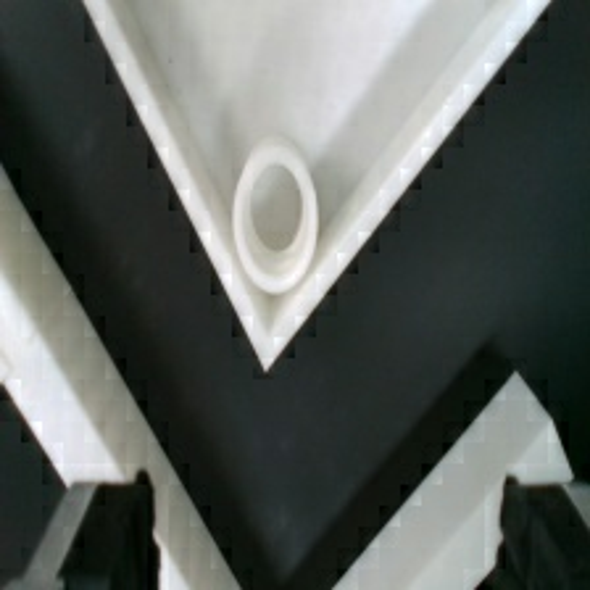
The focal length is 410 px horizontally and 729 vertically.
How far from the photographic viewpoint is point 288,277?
5.95 inches

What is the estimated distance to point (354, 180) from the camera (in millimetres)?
185

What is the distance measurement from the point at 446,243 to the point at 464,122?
0.101ft

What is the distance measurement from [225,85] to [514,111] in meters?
0.12

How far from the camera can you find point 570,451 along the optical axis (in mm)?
210

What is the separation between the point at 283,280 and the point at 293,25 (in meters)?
0.06

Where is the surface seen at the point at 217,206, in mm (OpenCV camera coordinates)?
(-32, -19, 164)

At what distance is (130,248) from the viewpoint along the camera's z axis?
0.18 m

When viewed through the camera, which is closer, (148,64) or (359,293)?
(148,64)

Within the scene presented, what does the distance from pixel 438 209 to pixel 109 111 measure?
0.471 ft

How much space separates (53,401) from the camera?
168mm

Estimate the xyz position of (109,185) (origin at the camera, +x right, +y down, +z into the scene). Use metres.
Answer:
(-0.081, -0.025, 0.178)

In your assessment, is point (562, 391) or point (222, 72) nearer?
point (222, 72)

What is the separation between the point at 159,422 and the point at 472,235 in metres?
0.15

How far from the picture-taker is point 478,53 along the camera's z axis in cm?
14.9

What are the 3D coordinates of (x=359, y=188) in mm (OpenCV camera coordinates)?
(26, -25, 179)

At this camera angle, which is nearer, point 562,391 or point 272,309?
point 272,309

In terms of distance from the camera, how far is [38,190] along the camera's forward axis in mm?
177

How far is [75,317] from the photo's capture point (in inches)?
7.07

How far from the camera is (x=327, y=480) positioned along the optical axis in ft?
0.68

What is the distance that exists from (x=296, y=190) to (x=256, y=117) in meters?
0.03
